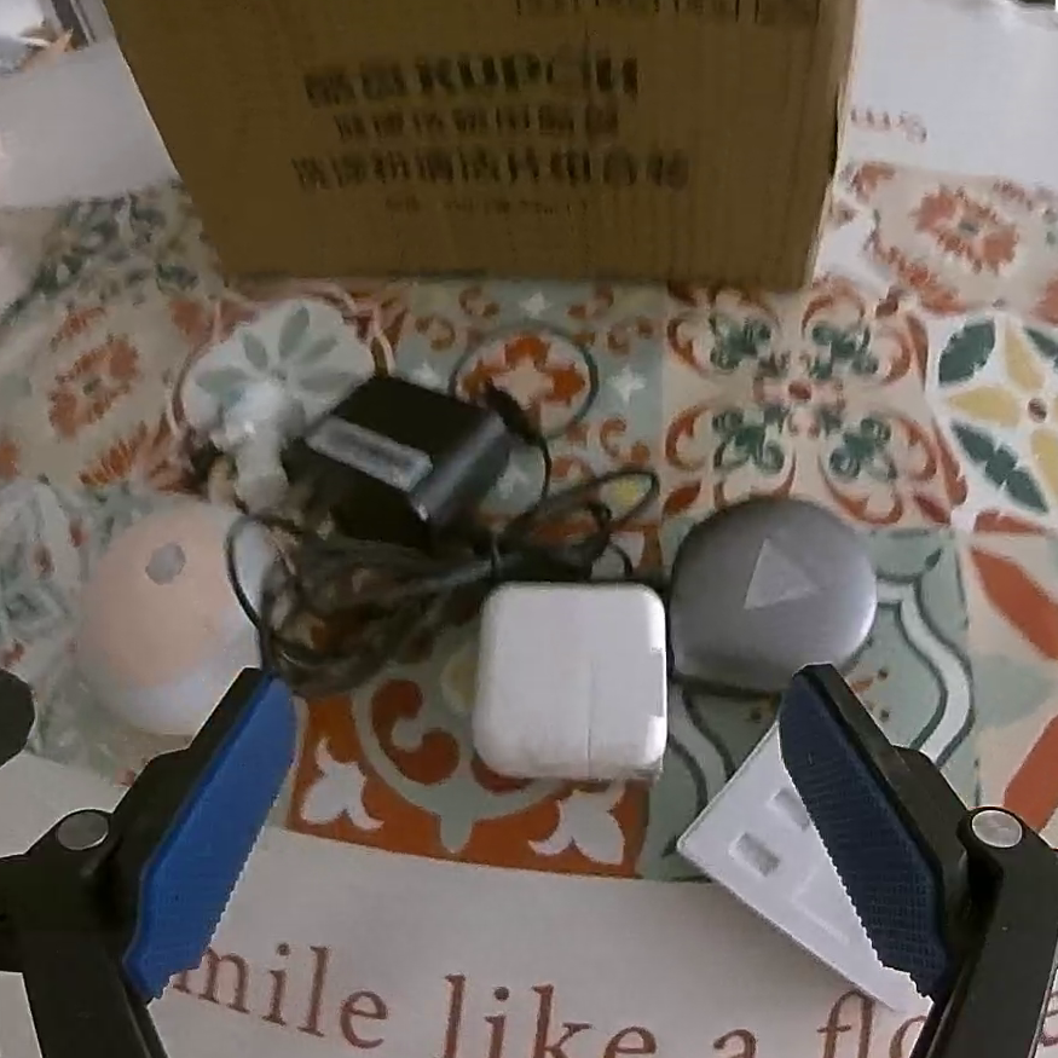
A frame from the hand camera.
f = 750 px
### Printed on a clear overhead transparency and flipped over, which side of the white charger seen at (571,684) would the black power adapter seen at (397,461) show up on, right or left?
Right

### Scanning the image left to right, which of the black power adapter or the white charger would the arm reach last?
The white charger

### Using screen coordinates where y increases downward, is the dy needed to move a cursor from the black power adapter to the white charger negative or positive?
Positive

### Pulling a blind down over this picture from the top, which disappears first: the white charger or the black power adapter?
The black power adapter

